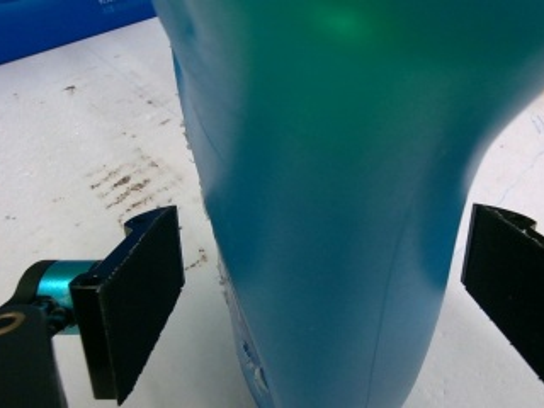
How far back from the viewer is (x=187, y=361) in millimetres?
149

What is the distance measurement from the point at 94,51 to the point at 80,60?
0.060 ft

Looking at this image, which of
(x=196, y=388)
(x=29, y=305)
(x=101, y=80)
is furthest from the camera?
(x=101, y=80)

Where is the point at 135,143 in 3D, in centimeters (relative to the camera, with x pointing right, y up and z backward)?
(-9.1, 4.0, -24.8)

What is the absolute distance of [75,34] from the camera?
0.360m

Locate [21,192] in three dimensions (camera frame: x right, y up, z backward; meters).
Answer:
(-0.148, 0.007, -0.222)

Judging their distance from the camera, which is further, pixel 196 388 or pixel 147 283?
pixel 196 388

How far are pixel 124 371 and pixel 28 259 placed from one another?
0.151m

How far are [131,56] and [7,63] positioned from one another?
0.112m

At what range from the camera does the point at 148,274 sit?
8.3cm

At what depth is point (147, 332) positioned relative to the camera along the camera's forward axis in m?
0.081

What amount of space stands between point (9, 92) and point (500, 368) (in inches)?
14.78

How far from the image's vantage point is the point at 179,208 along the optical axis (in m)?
0.207

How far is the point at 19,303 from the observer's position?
67 millimetres

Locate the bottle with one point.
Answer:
(332, 211)

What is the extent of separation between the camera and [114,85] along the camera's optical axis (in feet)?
0.991

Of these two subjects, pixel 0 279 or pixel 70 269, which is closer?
pixel 70 269

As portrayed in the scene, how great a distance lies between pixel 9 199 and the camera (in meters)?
0.218
